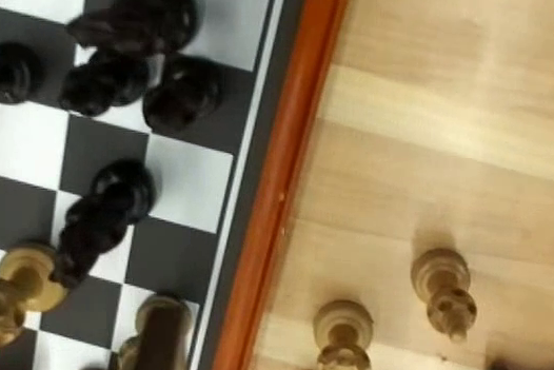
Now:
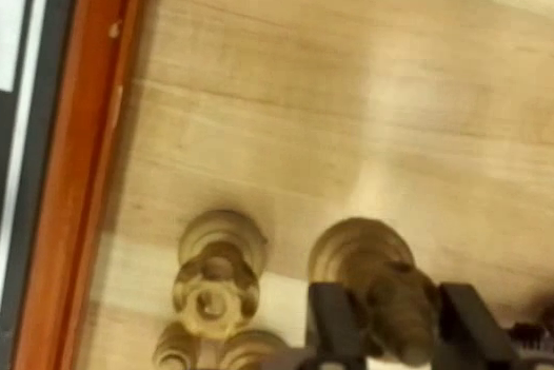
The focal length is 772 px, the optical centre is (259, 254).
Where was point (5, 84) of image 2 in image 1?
[212, 229]
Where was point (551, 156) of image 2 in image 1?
out of view
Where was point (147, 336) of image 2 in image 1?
out of view
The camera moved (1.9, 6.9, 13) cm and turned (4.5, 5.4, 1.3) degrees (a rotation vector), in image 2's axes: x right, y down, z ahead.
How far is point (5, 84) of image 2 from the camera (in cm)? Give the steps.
In image 1: (212, 229)
Lens distortion: small
Without the rotation = (212, 229) rotated by (-4.5, -5.4, -1.3) degrees = (138, 292)
Shift in y = 292 - 84 = 208 px
Pixels from centre = 292 - 254 = 38 px
Depth = (focal length * move down - pixels from centre * move ahead) / shift = (772 * 6.9 - 38 * 13) / 208 = (5326.8 - 494) / 208 = 4832.8 / 208 = 23.2 cm
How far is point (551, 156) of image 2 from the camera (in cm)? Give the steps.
In image 1: out of view, so can't triangulate
Estimated depth ~ 25.5 cm
